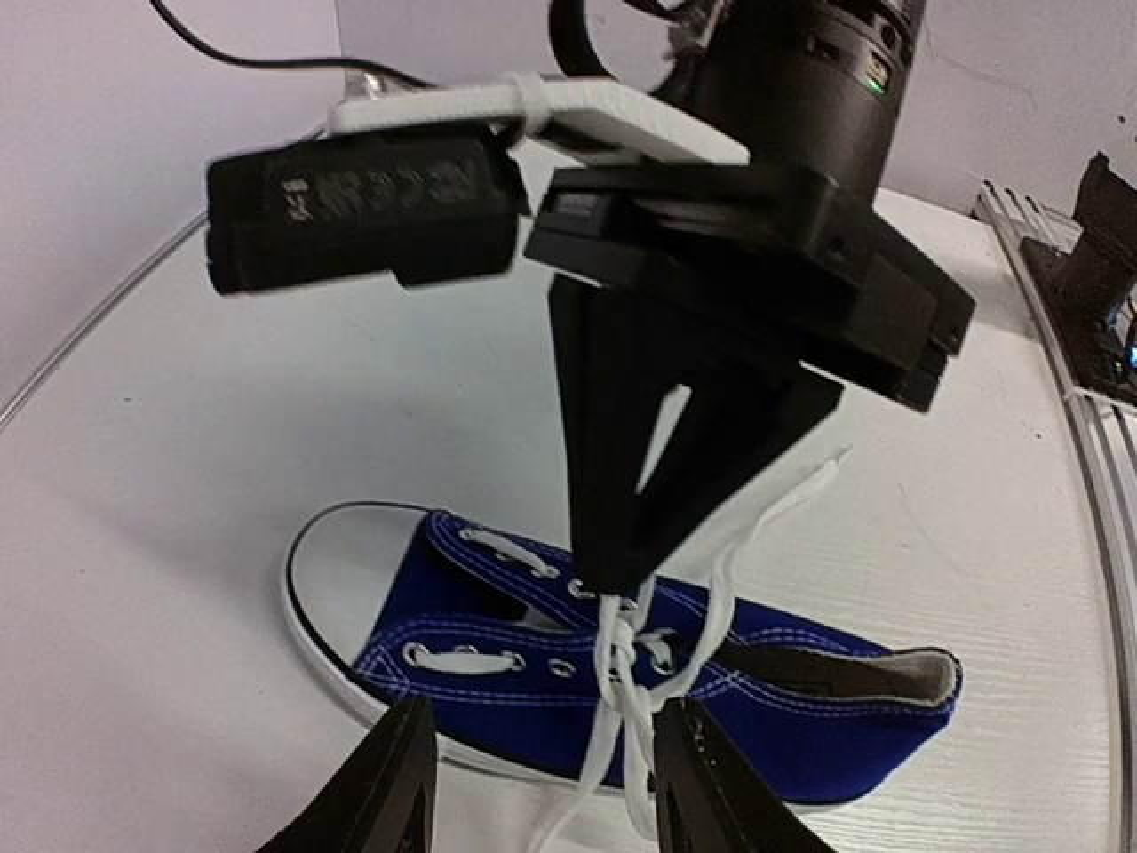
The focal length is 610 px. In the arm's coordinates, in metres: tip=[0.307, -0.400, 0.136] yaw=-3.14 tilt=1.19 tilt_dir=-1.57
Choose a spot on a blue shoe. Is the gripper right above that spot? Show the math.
Blue shoe: at (409, 603)
Where the gripper would land: (551, 804)
Offset right in the image ≈ -0.051 m
Offset up in the image ≈ 0.064 m
Image right, in the arm's axes = (cos(yaw), sin(yaw)) = (cos(-3.14), sin(-3.14)) = (-1.000, -0.002)
Image up, in the arm's axes = (-sin(yaw), cos(yaw)) = (0.002, -1.000)
Move = offset right * image right + offset up * image up = -0.051 * (-1.000, -0.002) + 0.064 * (0.002, -1.000) = (0.051, -0.064) m
Target = tip + move = (0.307, -0.400) + (0.051, -0.064) = (0.358, -0.464) m
Length of the move = sqrt(0.051^2 + (-0.064)^2) = 0.082 m
Lined up (within 0.02 m)? 0.082 >= 0.02, so no
